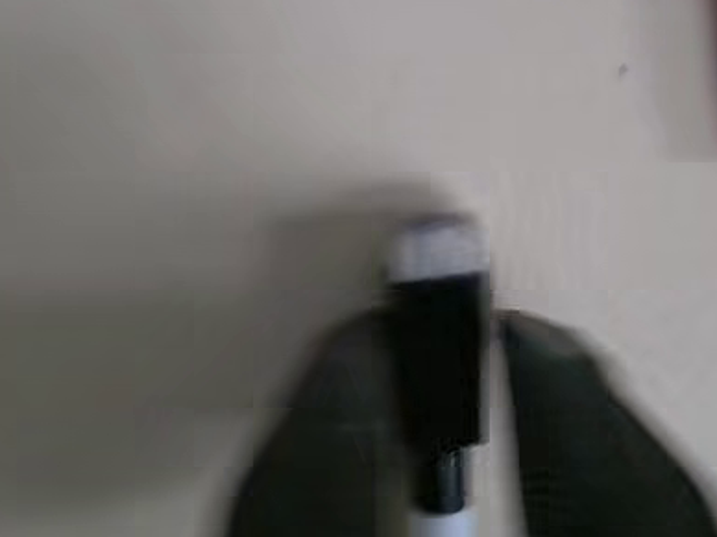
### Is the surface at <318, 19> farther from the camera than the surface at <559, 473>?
Yes

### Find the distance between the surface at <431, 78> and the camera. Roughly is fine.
0.10 m

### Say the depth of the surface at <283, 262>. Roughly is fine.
0.10 m

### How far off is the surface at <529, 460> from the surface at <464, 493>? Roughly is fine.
0.03 m

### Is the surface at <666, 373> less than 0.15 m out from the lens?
Yes

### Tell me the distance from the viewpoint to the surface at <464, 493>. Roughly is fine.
0.10 m

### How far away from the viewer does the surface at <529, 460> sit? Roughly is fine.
0.08 m

